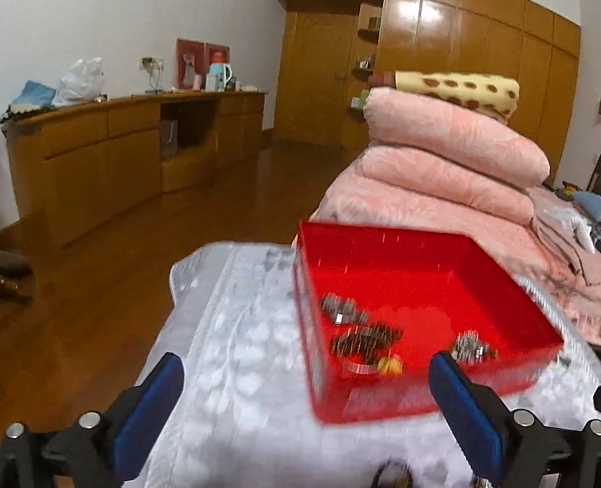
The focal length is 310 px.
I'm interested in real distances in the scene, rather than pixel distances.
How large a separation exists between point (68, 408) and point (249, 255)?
0.754 meters

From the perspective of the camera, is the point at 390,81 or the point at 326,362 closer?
the point at 326,362

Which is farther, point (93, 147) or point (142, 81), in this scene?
point (142, 81)

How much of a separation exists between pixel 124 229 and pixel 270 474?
1568 mm

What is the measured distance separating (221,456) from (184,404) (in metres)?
0.052

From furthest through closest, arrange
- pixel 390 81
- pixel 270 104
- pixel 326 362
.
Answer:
pixel 270 104 → pixel 390 81 → pixel 326 362

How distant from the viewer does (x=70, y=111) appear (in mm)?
955

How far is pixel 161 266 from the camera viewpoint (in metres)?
1.214

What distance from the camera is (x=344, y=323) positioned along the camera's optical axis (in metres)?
0.310

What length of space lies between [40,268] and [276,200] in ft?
4.754

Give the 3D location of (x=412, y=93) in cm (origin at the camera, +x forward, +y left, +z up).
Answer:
(86.2, -35.4, 48.9)

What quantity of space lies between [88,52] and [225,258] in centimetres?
185.7

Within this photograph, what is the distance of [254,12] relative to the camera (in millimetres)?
2646

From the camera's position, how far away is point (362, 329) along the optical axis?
286 millimetres

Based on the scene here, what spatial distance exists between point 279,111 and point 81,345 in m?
3.726

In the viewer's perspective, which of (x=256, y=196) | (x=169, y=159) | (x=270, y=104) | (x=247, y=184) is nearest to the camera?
(x=169, y=159)

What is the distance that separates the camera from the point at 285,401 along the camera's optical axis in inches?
8.71

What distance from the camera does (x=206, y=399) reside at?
0.694 feet

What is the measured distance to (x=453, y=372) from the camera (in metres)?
0.086

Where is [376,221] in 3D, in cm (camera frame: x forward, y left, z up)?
(78.6, -19.8, 5.9)

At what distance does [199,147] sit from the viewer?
6.845 feet

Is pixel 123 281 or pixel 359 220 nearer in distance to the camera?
pixel 359 220

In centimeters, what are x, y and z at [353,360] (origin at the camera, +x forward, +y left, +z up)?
(26.1, -4.7, -10.5)
